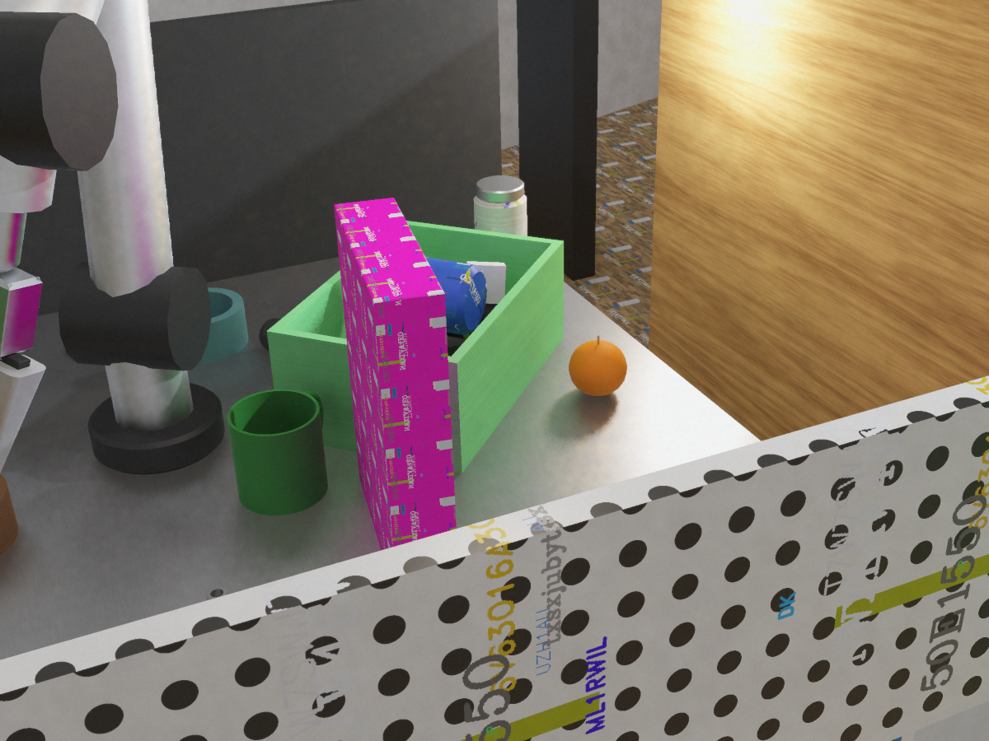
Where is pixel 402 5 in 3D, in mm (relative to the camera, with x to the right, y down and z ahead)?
(-114, -453, 1539)

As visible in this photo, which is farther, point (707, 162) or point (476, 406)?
point (707, 162)

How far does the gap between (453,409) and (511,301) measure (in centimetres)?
14.7

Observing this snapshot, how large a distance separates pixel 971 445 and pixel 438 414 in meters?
0.411

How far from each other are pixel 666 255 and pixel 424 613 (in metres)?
1.378

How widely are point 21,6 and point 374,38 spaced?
763mm

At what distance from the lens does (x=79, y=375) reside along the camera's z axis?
1381mm

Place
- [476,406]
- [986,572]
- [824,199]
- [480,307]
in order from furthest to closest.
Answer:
[824,199], [480,307], [476,406], [986,572]

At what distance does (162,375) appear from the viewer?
1184 millimetres

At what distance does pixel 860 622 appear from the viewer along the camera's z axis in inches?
26.45

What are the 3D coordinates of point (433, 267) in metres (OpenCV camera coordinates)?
(-0.063, -0.105, 1.264)

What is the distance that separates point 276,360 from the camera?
1210 millimetres

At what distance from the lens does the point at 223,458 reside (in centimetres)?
122.3

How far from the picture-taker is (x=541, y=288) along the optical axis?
1328mm

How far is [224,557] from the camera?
108.2cm

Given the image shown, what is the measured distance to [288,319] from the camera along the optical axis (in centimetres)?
121.8

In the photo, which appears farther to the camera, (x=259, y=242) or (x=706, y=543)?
(x=259, y=242)
